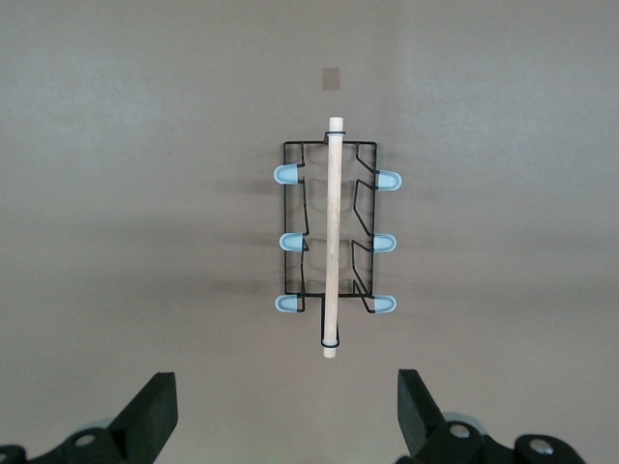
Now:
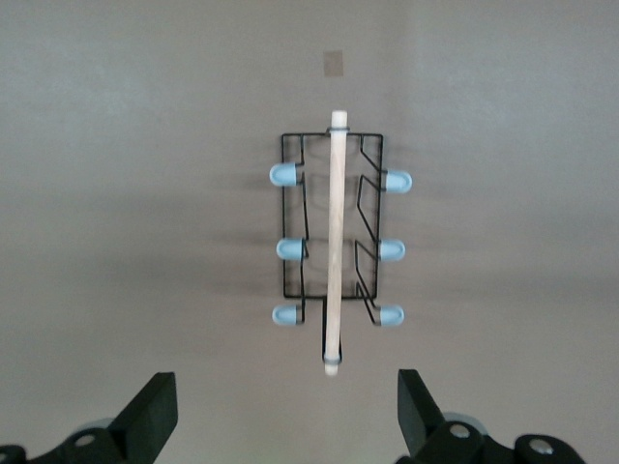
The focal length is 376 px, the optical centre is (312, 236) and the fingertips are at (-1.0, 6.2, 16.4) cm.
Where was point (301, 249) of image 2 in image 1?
[301, 244]
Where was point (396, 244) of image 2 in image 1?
[388, 237]
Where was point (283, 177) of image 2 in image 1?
[286, 176]
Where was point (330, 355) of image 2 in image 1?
[328, 340]
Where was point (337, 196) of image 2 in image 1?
[334, 192]
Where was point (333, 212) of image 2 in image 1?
[330, 206]
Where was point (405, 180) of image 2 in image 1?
[396, 179]
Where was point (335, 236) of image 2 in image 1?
[332, 228]
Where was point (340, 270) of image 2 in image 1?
[337, 261]
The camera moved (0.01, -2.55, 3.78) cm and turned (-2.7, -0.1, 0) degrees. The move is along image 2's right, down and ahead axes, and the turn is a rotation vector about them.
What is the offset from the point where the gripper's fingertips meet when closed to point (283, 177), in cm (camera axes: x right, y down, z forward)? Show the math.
Same point in image 1: (286, 176)
Lens distortion: small
With the camera's turn undone = (286, 176) rotated by (2.7, 0.1, 0) degrees = (286, 158)
Parallax in y = 158 - 177 = -19 px
Pixels from centre = 158 - 236 = -78 px
Depth = (focal length * move down - pixels from centre * move ahead) / parallax = (376 * (-2.55) - (-78) * 3.78) / (-19) = (-958.8 - (-294.84)) / (-19) = -663.96 / (-19) = 34.9 cm
Right of the camera = (x - centre x) * depth / focal length = (283 - 312) * 34.9 / 376 = -2.7 cm
Down from the camera = (y - centre y) * depth / focal length = (177 - 236) * 34.9 / 376 = -5.5 cm
Offset = (right, down, depth) - fingertips = (-2.7, -5.5, 34.9) - (-1.0, 6.2, 16.4) = (-1.7, -11.7, 18.5) cm
Would closing now pinch that exact spot? no
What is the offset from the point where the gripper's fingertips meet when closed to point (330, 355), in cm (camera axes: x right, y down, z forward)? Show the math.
Same point in image 1: (328, 340)
Lens distortion: small
With the camera's turn undone = (328, 340) rotated by (2.7, 0.1, 0) degrees = (328, 321)
Parallax in y = 321 - 355 = -34 px
Pixels from centre = 321 - 236 = 85 px
Depth = (focal length * move down - pixels from centre * move ahead) / parallax = (376 * (-2.55) - 85 * 3.78) / (-34) = (-958.8 - 321.3) / (-34) = -1280.1 / (-34) = 37.6 cm
Right of the camera = (x - centre x) * depth / focal length = (330 - 312) * 37.6 / 376 = 1.8 cm
Down from the camera = (y - centre y) * depth / focal length = (355 - 236) * 37.6 / 376 = 11.9 cm
Offset = (right, down, depth) - fingertips = (1.8, 11.9, 37.6) - (-1.0, 6.2, 16.4) = (2.8, 5.7, 21.2) cm
Would closing now pinch that exact spot? no
